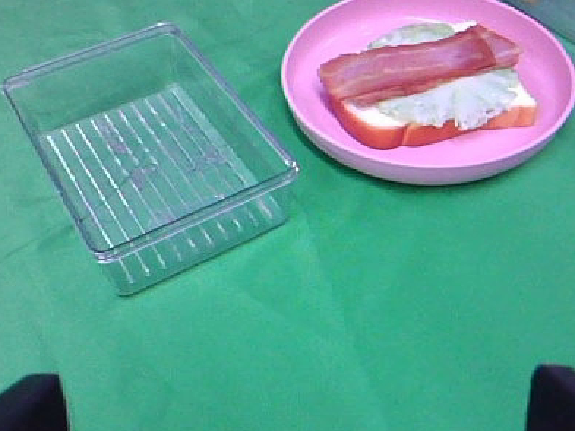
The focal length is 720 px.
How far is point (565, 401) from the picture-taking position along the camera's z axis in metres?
0.104

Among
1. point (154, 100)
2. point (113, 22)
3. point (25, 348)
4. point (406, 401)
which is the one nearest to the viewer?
point (406, 401)

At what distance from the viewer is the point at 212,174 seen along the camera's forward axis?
0.506 metres

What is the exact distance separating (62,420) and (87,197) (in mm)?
393

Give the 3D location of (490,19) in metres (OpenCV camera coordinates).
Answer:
(0.161, -0.155, 0.577)

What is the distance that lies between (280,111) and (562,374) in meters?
0.452

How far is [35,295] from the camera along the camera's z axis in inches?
17.48

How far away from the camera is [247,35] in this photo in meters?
0.618

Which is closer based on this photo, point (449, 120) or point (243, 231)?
point (243, 231)

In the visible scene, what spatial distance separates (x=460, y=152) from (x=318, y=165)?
100 millimetres

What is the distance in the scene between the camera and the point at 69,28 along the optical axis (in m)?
0.636

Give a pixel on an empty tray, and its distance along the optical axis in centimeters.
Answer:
(145,161), 51.7 centimeters

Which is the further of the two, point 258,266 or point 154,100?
point 154,100

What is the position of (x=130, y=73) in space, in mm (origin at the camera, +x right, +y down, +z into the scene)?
(-119, -108, 554)

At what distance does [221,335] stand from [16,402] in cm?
31.9

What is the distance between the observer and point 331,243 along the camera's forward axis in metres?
0.462

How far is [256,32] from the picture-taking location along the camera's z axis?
2.036ft

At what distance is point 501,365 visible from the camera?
399 mm
